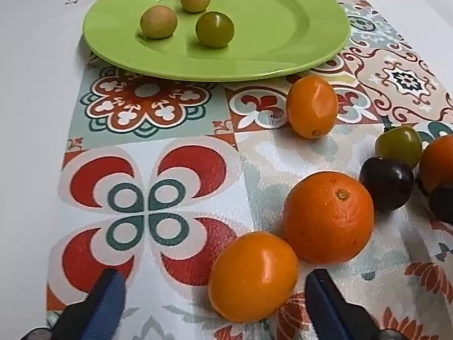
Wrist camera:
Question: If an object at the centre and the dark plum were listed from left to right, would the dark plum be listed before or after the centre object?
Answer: After

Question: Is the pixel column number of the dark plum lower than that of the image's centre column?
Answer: No

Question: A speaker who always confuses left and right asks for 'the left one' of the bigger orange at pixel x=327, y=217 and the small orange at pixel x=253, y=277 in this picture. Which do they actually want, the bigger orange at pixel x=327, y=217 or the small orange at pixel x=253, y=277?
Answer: The bigger orange

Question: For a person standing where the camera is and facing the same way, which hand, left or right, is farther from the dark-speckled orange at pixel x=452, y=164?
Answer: Left

